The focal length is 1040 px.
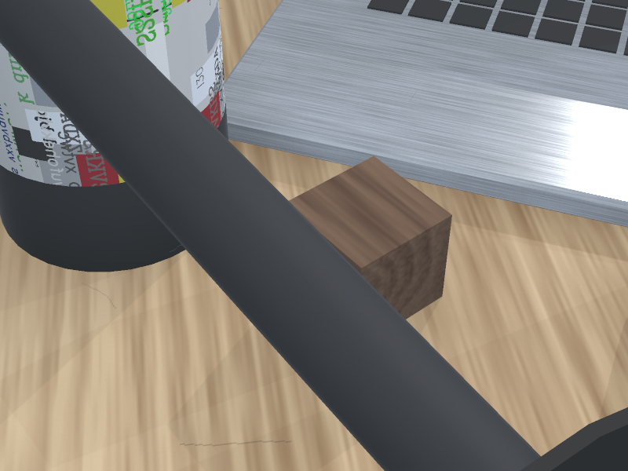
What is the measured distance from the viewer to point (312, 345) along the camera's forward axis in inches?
7.46

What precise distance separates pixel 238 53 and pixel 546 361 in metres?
0.208

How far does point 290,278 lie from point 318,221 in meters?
0.137

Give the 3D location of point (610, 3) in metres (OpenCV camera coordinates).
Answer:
(0.134, -0.105, 0.472)

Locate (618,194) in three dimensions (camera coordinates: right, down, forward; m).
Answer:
(0.111, -0.015, 0.379)

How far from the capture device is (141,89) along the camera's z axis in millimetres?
218

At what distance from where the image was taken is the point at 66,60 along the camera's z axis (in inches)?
8.81

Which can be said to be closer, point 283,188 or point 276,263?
point 276,263

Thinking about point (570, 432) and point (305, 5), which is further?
point (305, 5)

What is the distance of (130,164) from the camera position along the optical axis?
0.703ft

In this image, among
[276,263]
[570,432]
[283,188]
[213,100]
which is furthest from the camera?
[283,188]

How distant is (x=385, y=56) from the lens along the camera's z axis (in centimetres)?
44.3

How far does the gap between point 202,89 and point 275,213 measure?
0.493 feet

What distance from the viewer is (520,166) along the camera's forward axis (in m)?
0.391

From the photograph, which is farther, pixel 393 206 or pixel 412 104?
pixel 412 104

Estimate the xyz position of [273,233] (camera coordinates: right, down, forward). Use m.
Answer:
(-0.008, 0.000, 0.198)

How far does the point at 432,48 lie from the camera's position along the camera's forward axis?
0.448m

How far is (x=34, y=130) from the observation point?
0.326m

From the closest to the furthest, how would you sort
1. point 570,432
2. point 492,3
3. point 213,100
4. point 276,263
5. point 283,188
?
point 276,263 → point 570,432 → point 213,100 → point 283,188 → point 492,3

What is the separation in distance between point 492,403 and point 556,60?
0.177m

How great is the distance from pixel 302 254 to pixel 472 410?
0.141ft

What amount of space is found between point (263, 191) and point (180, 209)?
1.7 centimetres

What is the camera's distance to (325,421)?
12.63 inches
